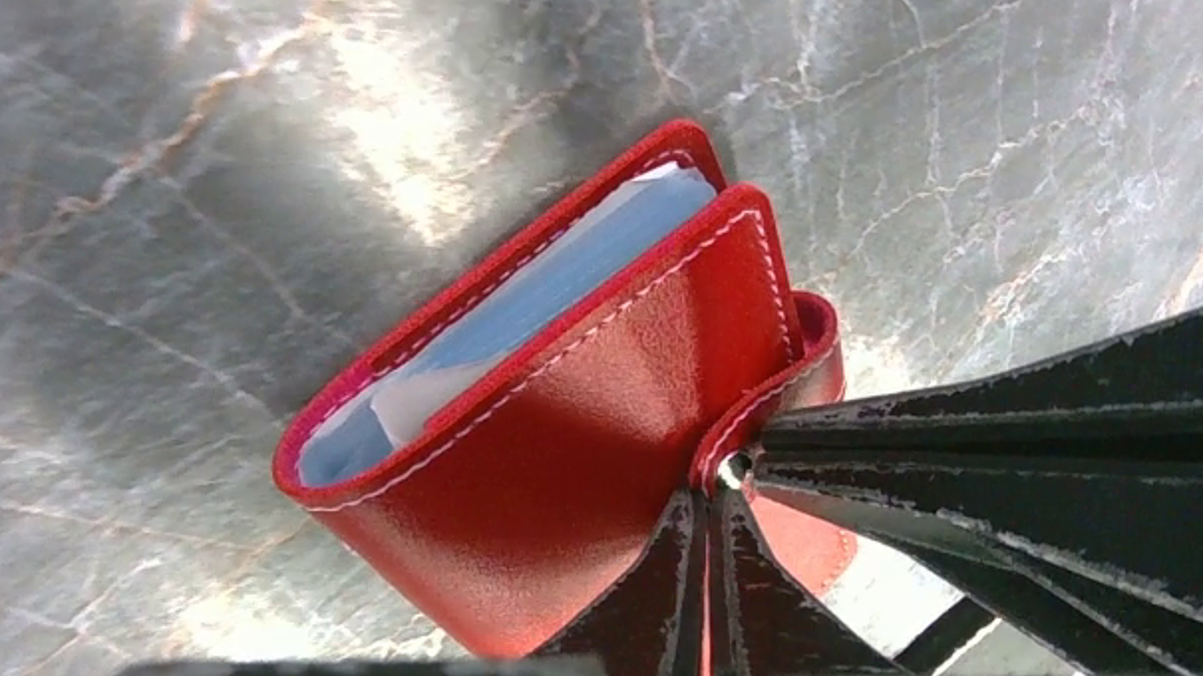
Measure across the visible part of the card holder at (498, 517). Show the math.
Real size ~ 7.3 cm
Edges: (373, 564), (774, 232)
Size in the image = sqrt((774 - 373)**2 + (564 - 232)**2) = 521 px
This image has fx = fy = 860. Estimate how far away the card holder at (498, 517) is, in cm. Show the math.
Distance from the camera = focal length * real size / size in the image = 860 * 7.3 / 521 = 12.0 cm
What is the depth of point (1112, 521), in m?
0.101
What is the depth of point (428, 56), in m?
0.102
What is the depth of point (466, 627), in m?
0.130
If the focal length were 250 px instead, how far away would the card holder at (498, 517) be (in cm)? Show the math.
Distance from the camera = focal length * real size / size in the image = 250 * 7.3 / 521 = 3.5 cm
